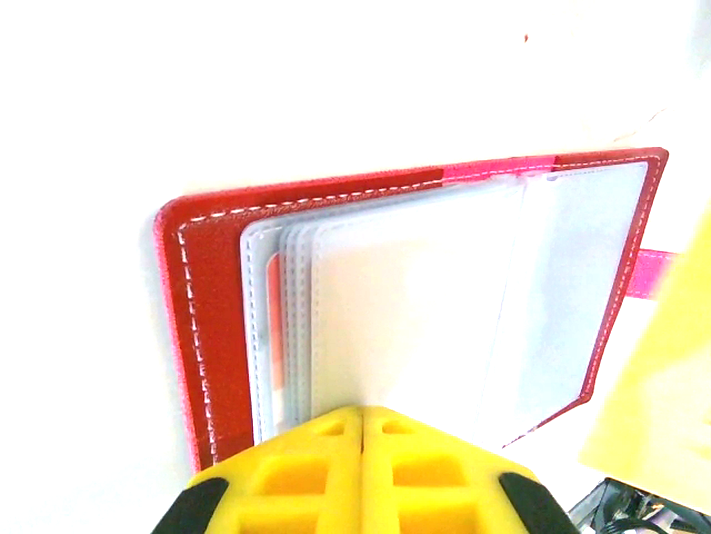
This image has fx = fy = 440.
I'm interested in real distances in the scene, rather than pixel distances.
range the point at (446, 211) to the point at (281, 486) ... 2.3 inches
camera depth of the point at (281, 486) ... 2.8 inches
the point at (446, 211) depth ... 3.5 inches
